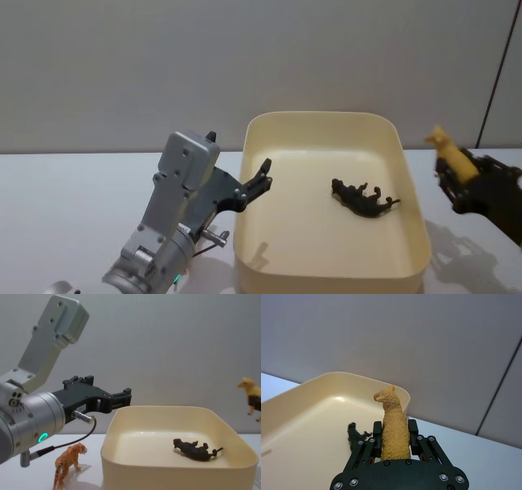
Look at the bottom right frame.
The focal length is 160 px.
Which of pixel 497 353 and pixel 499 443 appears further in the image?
pixel 499 443

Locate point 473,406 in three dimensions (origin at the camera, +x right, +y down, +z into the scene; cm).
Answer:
(18.0, 3.1, 34.8)

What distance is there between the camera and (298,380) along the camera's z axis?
0.536 metres

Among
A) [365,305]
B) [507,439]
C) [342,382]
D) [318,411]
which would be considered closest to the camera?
[365,305]

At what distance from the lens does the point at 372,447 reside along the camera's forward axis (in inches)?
5.73

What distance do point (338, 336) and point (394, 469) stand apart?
0.364 meters

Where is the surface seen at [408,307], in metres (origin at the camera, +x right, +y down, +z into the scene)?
(0.032, -0.159, 0.300)

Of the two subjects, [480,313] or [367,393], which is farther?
[367,393]

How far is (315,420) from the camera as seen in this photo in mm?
385

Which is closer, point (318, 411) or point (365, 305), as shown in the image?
point (365, 305)

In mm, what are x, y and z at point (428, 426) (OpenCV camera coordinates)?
(92, 83, 393)

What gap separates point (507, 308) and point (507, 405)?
0.180m

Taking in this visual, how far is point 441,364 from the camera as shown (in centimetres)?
33.0

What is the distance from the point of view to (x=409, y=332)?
322mm

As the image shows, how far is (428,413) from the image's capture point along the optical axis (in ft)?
1.325

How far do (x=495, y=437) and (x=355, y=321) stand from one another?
16.16 inches

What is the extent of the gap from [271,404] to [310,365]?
0.640ft

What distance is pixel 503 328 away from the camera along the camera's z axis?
0.857 ft

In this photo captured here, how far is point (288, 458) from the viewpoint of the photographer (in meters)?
0.300

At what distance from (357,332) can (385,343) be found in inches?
2.77

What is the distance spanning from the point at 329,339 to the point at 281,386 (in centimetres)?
25.1

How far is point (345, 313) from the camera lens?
0.355m

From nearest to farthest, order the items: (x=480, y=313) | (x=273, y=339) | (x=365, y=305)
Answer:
(x=480, y=313)
(x=365, y=305)
(x=273, y=339)
